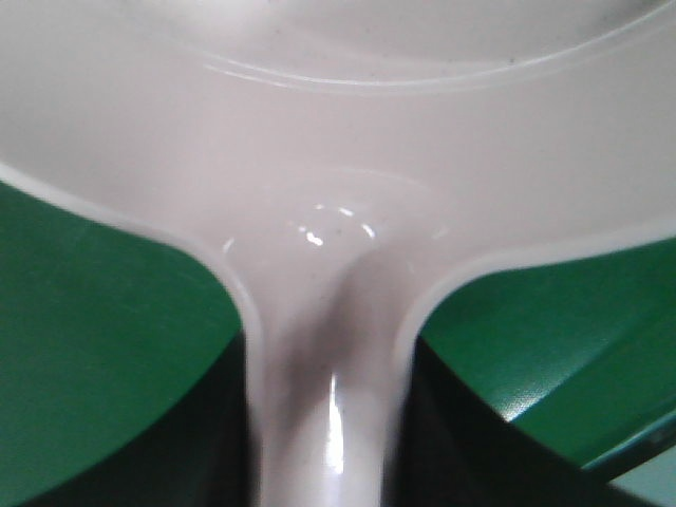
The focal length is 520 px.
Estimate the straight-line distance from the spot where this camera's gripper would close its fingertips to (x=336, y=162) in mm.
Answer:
47

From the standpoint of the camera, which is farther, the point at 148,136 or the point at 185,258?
the point at 185,258

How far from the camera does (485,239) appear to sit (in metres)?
0.114

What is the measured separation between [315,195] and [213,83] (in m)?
0.039

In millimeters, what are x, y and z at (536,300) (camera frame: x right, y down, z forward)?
(74, 24, 181)

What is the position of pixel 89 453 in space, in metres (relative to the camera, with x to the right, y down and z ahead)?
(-0.119, 0.114, 0.269)

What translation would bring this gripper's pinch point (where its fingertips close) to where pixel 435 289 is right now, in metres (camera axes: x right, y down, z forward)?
(0.027, -0.016, 0.004)

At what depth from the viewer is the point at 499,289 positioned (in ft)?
0.590

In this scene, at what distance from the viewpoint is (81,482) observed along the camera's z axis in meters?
0.063

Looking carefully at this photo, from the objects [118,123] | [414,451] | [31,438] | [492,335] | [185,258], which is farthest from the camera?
[31,438]

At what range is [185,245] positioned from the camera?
0.139 metres

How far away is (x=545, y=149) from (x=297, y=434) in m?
0.079

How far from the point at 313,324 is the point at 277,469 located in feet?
0.095

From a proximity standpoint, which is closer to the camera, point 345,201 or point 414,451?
point 414,451

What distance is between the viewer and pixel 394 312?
0.377 ft

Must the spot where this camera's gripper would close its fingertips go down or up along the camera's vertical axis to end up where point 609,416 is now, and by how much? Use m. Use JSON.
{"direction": "down", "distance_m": 0.043}

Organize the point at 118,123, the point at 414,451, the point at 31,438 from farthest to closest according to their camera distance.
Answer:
the point at 31,438 > the point at 118,123 > the point at 414,451

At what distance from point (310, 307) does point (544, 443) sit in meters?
0.145

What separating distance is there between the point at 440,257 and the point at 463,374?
97mm

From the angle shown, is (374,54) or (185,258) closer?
(374,54)

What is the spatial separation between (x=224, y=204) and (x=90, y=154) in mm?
29

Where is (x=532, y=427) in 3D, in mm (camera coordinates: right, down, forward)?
(85, 79, 211)

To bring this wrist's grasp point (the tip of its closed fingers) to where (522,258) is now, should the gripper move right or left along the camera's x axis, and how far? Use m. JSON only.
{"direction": "right", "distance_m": 0.053}

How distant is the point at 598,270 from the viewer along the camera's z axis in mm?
169

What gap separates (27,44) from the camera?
10.9 centimetres

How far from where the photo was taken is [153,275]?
18.7cm

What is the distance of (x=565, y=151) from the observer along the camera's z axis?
111 mm
